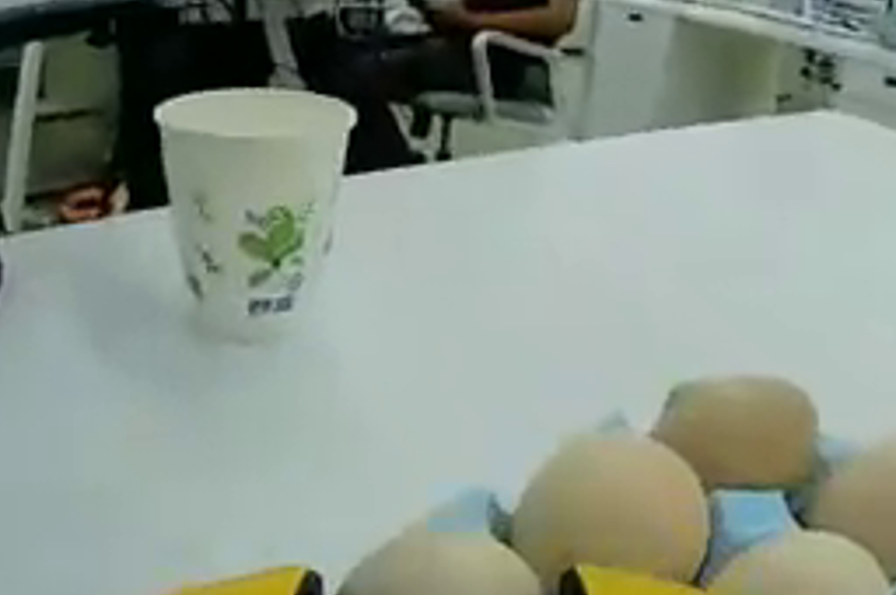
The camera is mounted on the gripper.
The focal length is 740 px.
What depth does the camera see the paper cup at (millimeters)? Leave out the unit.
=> 232
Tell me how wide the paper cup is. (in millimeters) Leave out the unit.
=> 57
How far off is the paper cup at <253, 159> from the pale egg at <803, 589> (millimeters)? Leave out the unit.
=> 196
